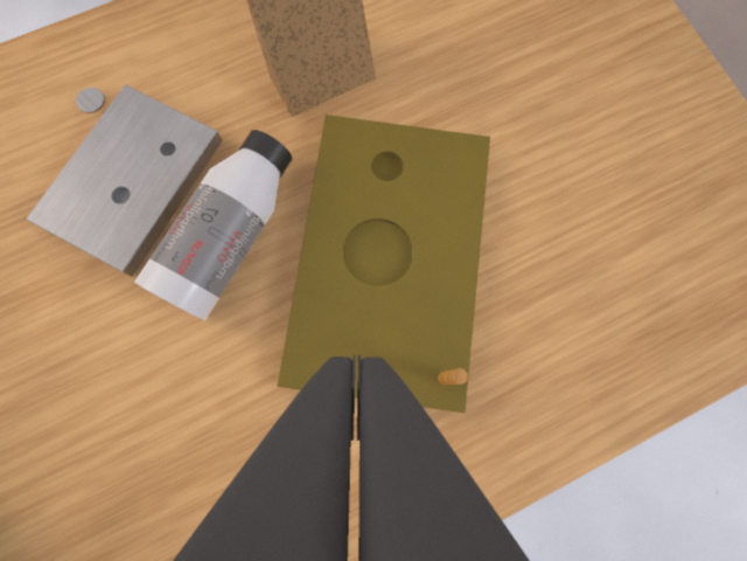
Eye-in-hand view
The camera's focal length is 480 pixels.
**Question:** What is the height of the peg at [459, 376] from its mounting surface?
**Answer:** 4.5 cm

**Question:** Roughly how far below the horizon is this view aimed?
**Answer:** 77 degrees

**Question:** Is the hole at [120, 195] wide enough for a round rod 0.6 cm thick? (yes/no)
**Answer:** yes

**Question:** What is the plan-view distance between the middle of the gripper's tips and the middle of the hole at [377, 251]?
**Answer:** 8.0 cm

